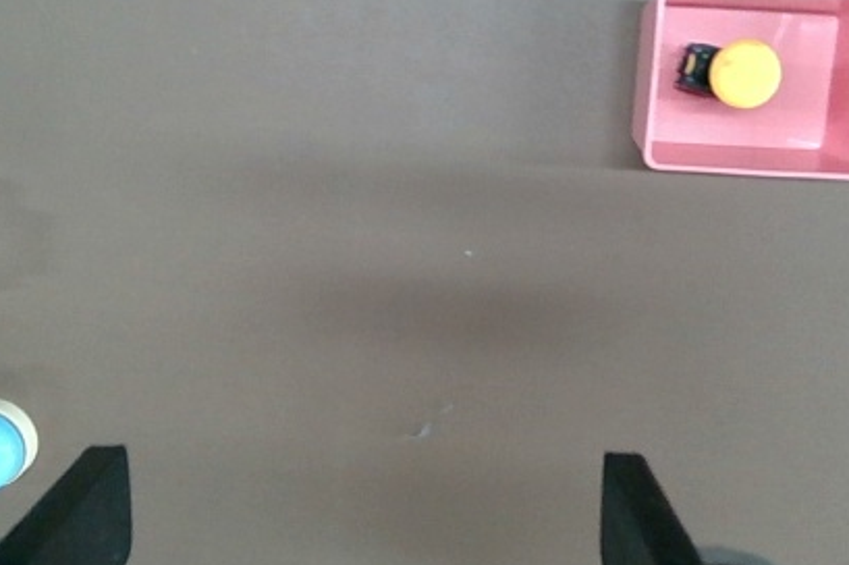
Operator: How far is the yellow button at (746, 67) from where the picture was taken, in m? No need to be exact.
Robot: 0.45 meters.
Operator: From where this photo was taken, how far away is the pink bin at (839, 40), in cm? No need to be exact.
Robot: 52 centimeters.
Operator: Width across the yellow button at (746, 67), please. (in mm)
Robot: 40 millimeters.
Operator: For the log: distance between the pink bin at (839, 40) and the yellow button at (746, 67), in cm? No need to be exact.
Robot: 12 centimeters.
